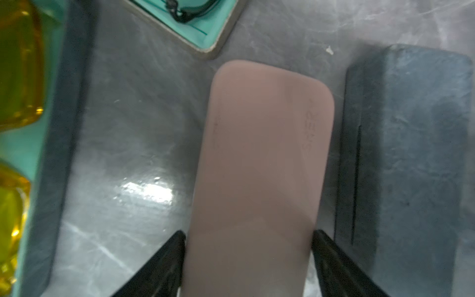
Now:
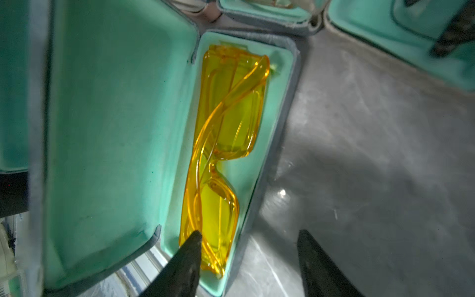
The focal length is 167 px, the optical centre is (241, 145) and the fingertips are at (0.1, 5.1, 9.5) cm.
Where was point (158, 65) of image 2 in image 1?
out of view
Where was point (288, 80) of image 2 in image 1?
[65, 26]
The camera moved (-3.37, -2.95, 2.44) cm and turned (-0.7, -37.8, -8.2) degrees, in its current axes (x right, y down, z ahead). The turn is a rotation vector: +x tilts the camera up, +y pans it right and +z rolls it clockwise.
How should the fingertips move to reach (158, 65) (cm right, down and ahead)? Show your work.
Match in image 1: out of view, so can't triangulate
Estimated depth ≈ 10.4 cm
Right of the camera ≈ -5.2 cm
Down from the camera ≈ -4.7 cm
From the fingertips = (right, down, depth) - fingertips = (-5.2, -4.7, 10.4) - (0.1, 5.1, 9.5) = (-5.3, -9.8, 0.9) cm
Would closing now pinch that exact spot? no
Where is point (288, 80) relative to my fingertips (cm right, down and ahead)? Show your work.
Match in image 1: (65, 26)
Lens distortion: small
Corrected for the turn = (65, 26) rotated by (0.7, 37.8, 8.2) degrees = (227, 47)
Disparity in x = 227 - 288 = -61 px
Pixels from centre = 227 - 241 = -14 px
Depth = (focal length * move right - pixels from centre * move ahead) / disparity = (167 * (-3.37) - (-14) * 2.44) / (-61) = (-562.79 - (-34.16)) / (-61) = -528.63 / (-61) = 8.7 cm
Right of the camera ≈ 2.4 cm
Down from the camera ≈ -3.2 cm
From the fingertips = (right, down, depth) - fingertips = (2.4, -3.2, 8.7) - (0.1, 5.1, 9.5) = (2.3, -8.3, -0.8) cm
Would closing now pinch that exact spot? no
